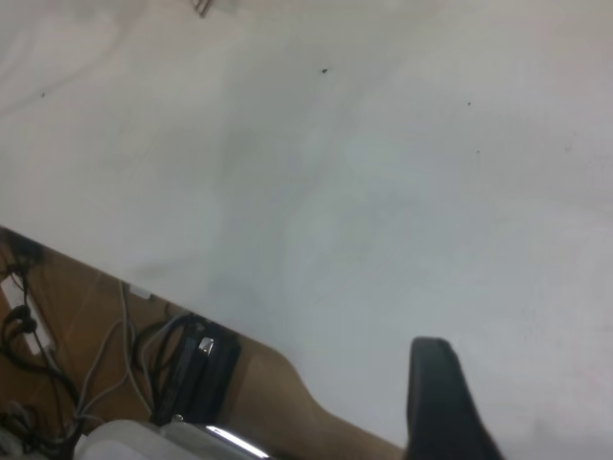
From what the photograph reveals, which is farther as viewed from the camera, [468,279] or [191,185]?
[191,185]

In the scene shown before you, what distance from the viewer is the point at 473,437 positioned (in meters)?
0.087

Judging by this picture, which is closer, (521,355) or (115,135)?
(521,355)

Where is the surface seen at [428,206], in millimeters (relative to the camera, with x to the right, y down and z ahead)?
(101, -23, 461)

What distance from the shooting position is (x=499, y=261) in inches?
17.15

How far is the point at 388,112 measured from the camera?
0.494 metres

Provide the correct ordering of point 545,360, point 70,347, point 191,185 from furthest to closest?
point 70,347 > point 191,185 > point 545,360

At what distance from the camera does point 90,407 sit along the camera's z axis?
1.519 metres

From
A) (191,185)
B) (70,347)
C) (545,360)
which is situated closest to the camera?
(545,360)

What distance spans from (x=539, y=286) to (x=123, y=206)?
1.176ft

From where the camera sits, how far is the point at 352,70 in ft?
1.688

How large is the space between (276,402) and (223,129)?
3.246ft

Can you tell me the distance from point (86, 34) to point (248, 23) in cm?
17.8

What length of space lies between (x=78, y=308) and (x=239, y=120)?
1.253 m

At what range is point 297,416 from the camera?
136.4 centimetres

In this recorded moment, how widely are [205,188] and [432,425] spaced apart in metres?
0.447

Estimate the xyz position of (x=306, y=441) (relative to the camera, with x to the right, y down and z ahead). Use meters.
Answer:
(0.013, 0.474, 1.343)

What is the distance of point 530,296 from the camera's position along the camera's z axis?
1.389 feet

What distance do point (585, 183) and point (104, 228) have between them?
40.3 centimetres

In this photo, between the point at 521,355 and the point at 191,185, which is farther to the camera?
the point at 191,185

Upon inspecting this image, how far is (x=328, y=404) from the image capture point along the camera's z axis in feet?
1.433

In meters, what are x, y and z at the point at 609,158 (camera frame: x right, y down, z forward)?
(0.229, -0.057, 0.437)

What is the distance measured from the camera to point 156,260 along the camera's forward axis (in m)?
0.510
